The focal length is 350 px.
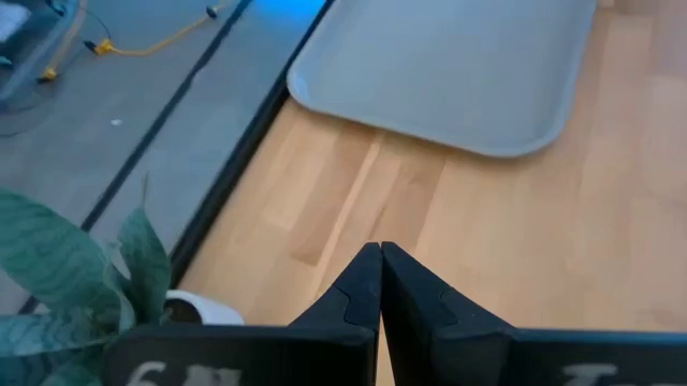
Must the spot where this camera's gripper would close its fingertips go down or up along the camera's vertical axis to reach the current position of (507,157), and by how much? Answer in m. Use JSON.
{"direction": "up", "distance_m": 0.064}

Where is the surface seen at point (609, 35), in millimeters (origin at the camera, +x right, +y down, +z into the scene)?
(337, -207, 441)

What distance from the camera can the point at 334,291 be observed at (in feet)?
0.235

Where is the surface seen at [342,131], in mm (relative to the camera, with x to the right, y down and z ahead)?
(-5, -86, 456)

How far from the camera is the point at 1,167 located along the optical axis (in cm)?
189.2

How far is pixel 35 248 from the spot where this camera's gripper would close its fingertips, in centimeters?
25.6

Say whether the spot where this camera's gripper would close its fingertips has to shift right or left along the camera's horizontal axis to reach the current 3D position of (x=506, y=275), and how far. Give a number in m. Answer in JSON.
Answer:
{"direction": "right", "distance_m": 0.145}

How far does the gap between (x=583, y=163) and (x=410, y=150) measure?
186 millimetres

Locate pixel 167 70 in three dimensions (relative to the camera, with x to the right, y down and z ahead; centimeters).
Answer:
(-104.3, -73.9, 201.3)

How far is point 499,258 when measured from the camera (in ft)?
1.129

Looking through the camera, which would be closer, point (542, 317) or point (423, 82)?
point (542, 317)

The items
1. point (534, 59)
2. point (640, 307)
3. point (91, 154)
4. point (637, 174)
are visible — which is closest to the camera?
point (640, 307)

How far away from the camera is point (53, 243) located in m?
0.239

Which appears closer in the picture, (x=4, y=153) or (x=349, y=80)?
(x=349, y=80)

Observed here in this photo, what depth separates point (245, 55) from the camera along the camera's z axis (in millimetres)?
1943

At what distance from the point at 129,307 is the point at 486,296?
297 mm

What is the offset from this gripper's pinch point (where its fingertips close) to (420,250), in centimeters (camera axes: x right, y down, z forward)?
(6.7, 3.7, 25.5)

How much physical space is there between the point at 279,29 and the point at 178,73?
0.631m

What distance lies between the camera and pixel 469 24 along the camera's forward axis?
49.9 centimetres

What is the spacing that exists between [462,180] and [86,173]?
1995mm

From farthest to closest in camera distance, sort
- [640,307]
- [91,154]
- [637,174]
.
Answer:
[91,154] > [637,174] > [640,307]

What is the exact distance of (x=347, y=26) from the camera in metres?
0.546

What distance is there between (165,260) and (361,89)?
344 millimetres

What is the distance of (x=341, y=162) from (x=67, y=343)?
0.307 meters

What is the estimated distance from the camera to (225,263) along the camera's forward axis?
0.403 m

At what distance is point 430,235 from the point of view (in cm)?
36.9

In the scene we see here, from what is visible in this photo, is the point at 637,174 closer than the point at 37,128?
Yes
